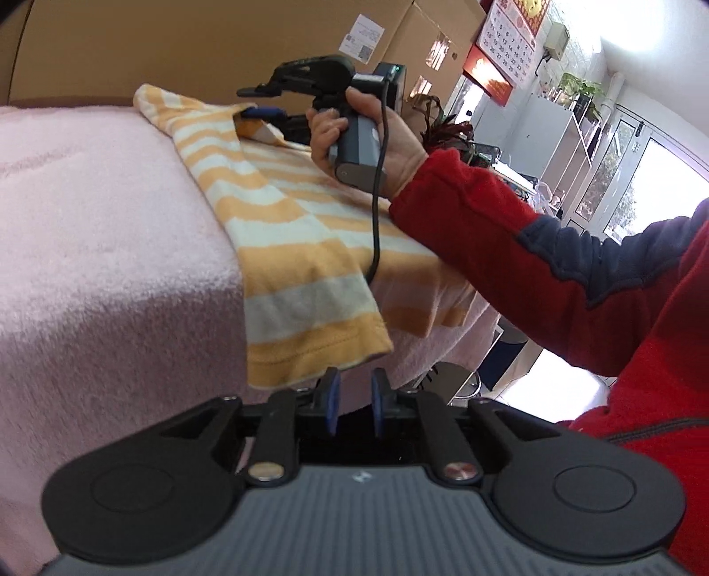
> How much further away from here is the point at [339, 111] than the point at [352, 281]?
A) 452 mm
B) 265 mm
C) 771 mm
D) 155 mm
D
> In three-dimensional space, how far apart are the point at [506, 75] and the point at [404, 360]?
A) 334 mm
B) 1088 mm
C) 734 mm
D) 495 mm
B
> What is the distance between the camera and the point at [578, 355]?
A) 258 mm
B) 563 mm
A
> the depth at the point at [339, 313]?
A) 1149 mm
B) 615 mm
C) 176 mm
D) 329 mm
C
> How far apart, point to point, are the point at [339, 313] and the point at [352, 281]? A rough figure will do.
21 mm.
> For this photo, is the point at [583, 77] or the point at [506, 75] closer to the camera?
A) the point at [583, 77]
B) the point at [506, 75]
B
> The point at [404, 360] is how far from the camera?
A) 184 mm
B) 324 mm
C) 105 mm
D) 59 mm
B
